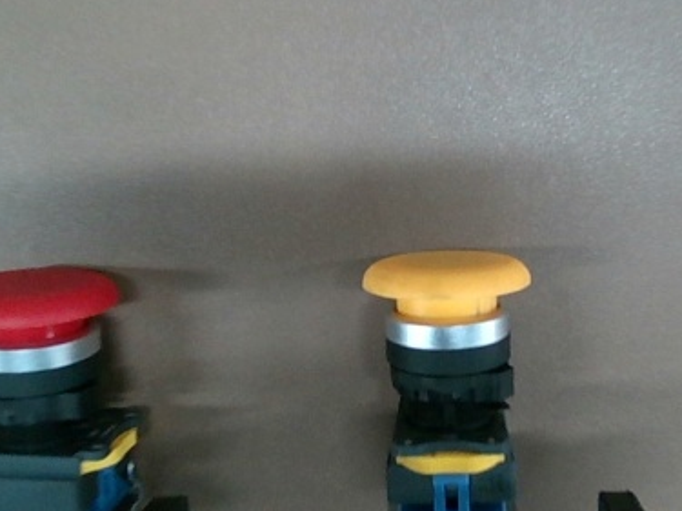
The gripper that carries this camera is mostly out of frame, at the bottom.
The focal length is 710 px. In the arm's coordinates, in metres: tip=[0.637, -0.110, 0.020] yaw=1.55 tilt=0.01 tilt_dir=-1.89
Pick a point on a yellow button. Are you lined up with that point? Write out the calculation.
Yellow button: pixel (446, 422)
Spot straight below the gripper: (394, 508)
Error right in the image ≈ 0.013 m
Error up in the image ≈ 0.019 m
Image right, in the arm's axes = (cos(yaw), sin(yaw)) = (cos(1.55), sin(1.55)) = (0.021, 1.000)
Image up, in the arm's axes = (-sin(yaw), cos(yaw)) = (-1.000, 0.021)
Move = error right · image right + error up · image up = 0.013 · (0.021, 1.000) + 0.019 · (-1.000, 0.021) = (-0.019, 0.013) m
New position = tip + move = (0.637, -0.110) + (-0.019, 0.013) = (0.618, -0.097) m
Distance to move = √((-0.019)² + 0.013²) = 0.023 m
Lined up (within 0.02 m)? 0.023 ≥ 0.02, so no
